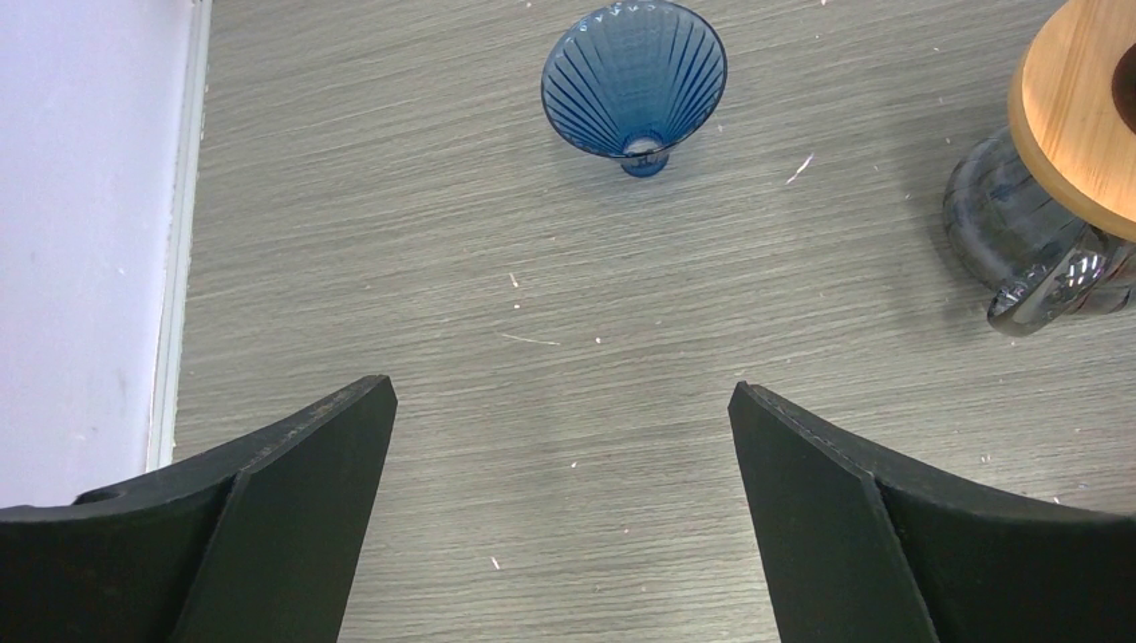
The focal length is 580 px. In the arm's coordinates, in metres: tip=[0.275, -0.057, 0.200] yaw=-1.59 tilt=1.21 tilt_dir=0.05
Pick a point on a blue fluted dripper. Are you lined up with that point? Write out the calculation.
Blue fluted dripper: at (632, 81)
Spot straight below the gripper: (625, 462)
Gap right in the image ~ 0.017 m
Gap up in the image ~ 0.207 m
Image right, in the arm's axes = (cos(yaw), sin(yaw)) = (cos(-1.59), sin(-1.59)) = (-0.019, -1.000)
Image up, in the arm's axes = (-sin(yaw), cos(yaw)) = (1.000, -0.019)
Move = gap right * image right + gap up * image up = 0.017 * (-0.019, -1.000) + 0.207 * (1.000, -0.019) = (0.207, -0.021) m
Goal = tip + move = (0.275, -0.057) + (0.207, -0.021) = (0.482, -0.078) m
Distance to move = sqrt(0.207**2 + (-0.021)**2) = 0.208 m
Lined up (within 0.02 m)? 0.208 >= 0.02, so no
